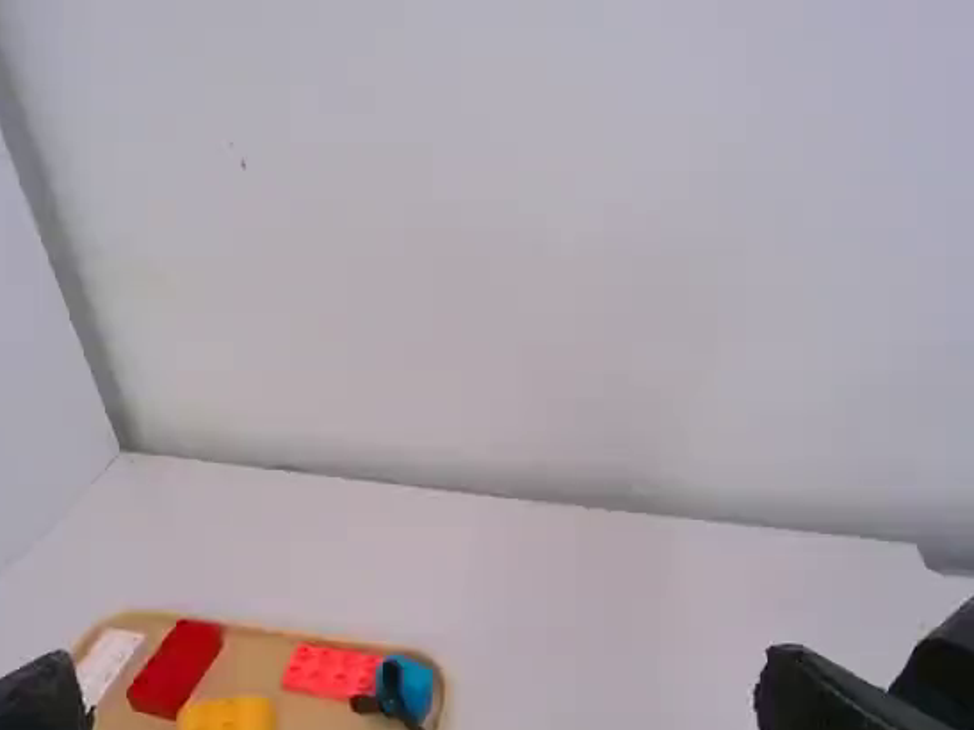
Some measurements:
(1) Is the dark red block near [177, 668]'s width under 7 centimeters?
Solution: yes
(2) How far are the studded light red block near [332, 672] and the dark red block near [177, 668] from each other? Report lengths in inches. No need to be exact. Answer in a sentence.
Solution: Going straight from the studded light red block near [332, 672] to the dark red block near [177, 668] covers 4 inches.
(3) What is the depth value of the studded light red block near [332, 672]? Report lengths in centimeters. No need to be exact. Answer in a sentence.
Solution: The studded light red block near [332, 672] lies at roughly 46 centimeters from the camera.
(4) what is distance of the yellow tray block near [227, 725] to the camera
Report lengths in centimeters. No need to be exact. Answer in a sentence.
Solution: The estimated depth of the yellow tray block near [227, 725] from the camera is 42 centimeters.
